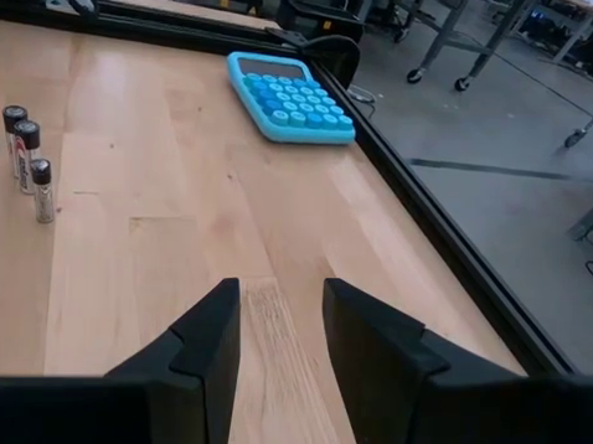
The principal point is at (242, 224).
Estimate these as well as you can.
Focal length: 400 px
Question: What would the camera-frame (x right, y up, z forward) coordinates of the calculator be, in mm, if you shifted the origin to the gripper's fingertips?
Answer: 44, 126, 287

